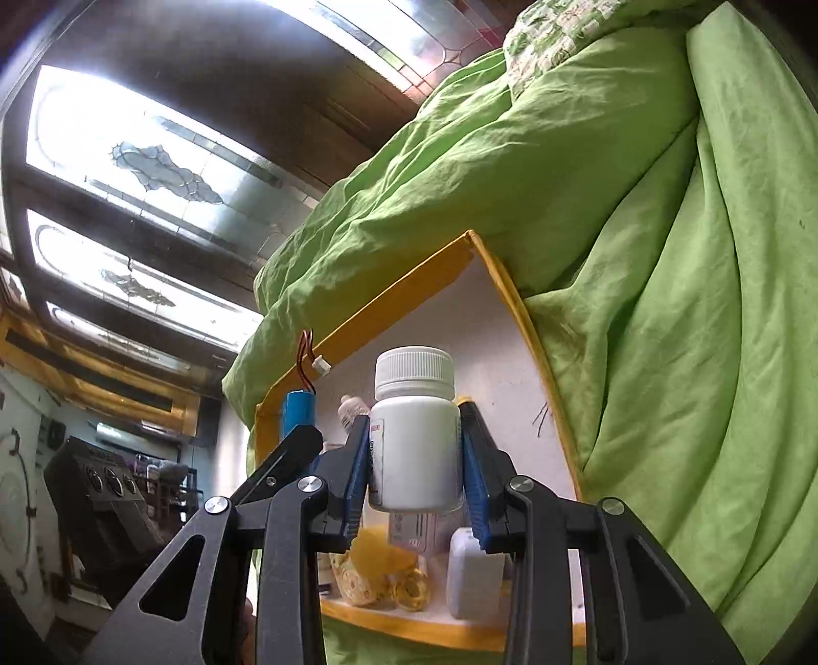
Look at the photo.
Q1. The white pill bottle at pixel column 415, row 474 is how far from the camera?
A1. 94mm

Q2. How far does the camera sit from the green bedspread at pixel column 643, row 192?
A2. 123mm

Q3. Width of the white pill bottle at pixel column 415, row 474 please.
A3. 30mm

